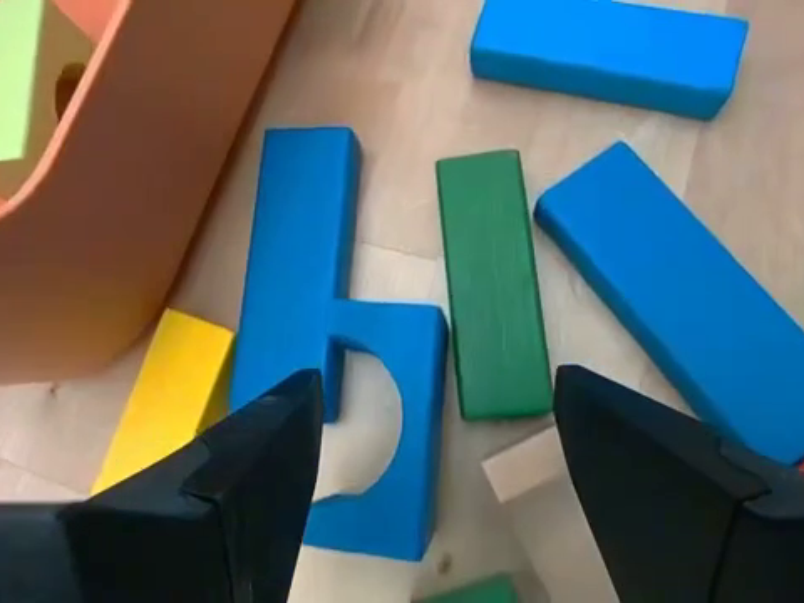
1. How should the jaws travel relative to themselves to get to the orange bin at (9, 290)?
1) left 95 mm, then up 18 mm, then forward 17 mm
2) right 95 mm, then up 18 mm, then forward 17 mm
1
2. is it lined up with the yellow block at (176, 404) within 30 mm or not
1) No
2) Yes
1
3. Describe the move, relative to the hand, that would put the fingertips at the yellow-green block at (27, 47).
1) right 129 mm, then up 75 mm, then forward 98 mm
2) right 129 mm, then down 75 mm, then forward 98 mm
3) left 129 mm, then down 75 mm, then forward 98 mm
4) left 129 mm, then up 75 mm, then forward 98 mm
4
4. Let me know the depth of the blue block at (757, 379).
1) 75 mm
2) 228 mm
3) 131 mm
3
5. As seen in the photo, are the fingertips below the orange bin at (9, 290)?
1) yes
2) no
1
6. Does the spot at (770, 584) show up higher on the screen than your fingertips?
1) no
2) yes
1
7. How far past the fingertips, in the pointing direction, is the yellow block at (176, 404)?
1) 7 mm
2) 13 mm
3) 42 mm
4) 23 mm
3
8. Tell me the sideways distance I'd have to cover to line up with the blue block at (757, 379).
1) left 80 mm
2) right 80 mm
2
